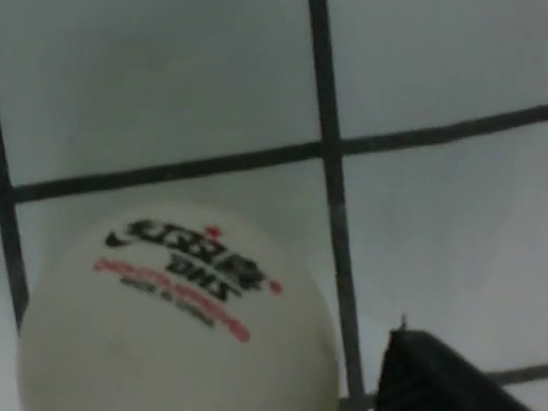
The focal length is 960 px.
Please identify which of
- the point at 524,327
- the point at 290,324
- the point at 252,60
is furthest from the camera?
the point at 524,327

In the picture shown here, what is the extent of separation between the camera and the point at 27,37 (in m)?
0.126

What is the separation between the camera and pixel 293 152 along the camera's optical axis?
0.456 feet

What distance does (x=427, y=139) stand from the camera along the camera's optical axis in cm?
14.3

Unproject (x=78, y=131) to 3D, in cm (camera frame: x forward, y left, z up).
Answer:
(13.1, 2.7, 1.0)

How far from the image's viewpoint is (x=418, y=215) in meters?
0.146

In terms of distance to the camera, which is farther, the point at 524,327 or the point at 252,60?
the point at 524,327

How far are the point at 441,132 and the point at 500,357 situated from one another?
3.7 cm

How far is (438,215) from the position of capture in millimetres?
147

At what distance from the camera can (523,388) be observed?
0.516ft

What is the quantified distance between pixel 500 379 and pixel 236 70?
64 mm

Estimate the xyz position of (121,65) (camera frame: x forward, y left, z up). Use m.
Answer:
(0.130, 0.021, 0.019)

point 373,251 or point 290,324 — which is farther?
point 373,251

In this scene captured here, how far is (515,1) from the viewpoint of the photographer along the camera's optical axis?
0.462 ft

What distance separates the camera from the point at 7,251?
133 mm

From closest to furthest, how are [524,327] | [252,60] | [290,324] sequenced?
[290,324], [252,60], [524,327]

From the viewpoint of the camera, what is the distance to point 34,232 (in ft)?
0.438

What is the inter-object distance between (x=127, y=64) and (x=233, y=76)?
15mm

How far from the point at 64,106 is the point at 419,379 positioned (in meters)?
0.059

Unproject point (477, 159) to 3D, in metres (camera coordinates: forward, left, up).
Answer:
(0.146, -0.029, 0.007)

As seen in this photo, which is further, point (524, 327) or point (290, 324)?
point (524, 327)

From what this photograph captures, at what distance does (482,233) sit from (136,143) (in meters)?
0.054

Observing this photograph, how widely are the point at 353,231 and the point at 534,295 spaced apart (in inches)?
1.20
